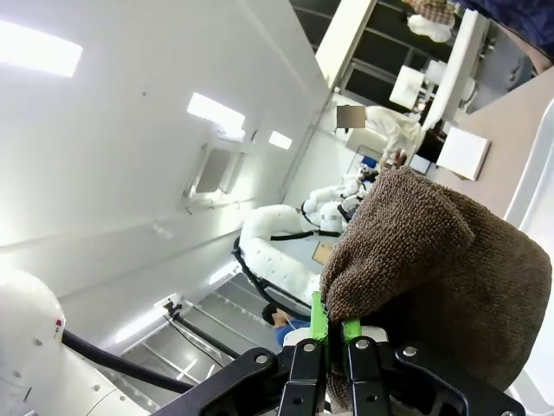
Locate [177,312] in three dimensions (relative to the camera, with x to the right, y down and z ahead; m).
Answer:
(-0.247, 0.246, 0.771)

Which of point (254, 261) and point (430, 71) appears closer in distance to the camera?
point (254, 261)

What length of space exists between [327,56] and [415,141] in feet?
11.468

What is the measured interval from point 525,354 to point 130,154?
7.729 feet

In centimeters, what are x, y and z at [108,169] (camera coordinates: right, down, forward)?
(-112.8, -33.1, 196.7)

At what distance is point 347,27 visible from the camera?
4.629m

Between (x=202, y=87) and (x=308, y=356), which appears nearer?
(x=308, y=356)

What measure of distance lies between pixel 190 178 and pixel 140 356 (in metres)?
2.044

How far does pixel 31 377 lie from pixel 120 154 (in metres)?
1.984

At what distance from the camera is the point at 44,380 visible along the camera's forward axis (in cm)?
29.9

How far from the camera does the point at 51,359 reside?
1.043 feet

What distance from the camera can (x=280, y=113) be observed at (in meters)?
3.974

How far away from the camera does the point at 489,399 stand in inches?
2.38

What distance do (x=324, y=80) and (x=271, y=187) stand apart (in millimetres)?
1953

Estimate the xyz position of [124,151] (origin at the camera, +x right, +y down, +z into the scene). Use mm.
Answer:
(-1040, -465, 2026)

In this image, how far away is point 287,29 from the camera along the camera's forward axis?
3052 mm

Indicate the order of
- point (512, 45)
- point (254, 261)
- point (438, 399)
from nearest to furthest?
point (438, 399)
point (254, 261)
point (512, 45)

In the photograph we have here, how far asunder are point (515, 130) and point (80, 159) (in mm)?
2079

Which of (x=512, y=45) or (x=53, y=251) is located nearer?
(x=53, y=251)

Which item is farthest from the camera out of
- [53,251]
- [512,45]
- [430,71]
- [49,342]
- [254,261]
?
[430,71]

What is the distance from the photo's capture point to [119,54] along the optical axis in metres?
1.571

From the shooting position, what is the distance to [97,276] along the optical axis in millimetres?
2305

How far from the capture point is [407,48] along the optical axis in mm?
4908
